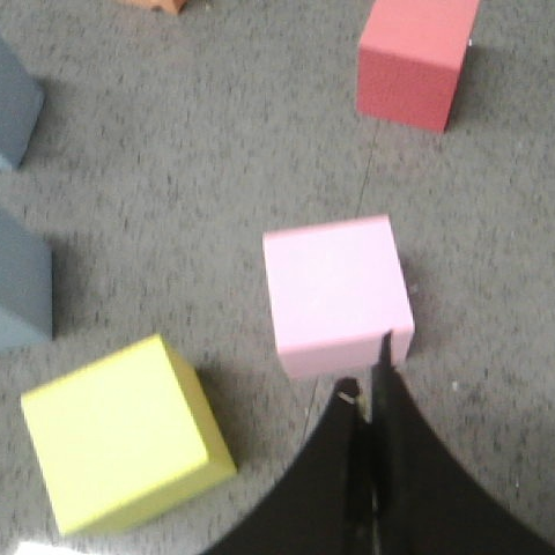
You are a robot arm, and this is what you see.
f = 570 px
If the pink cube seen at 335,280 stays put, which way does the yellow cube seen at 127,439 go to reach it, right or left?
right

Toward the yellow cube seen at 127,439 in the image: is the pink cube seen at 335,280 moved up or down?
down

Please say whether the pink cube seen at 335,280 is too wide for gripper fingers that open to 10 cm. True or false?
False

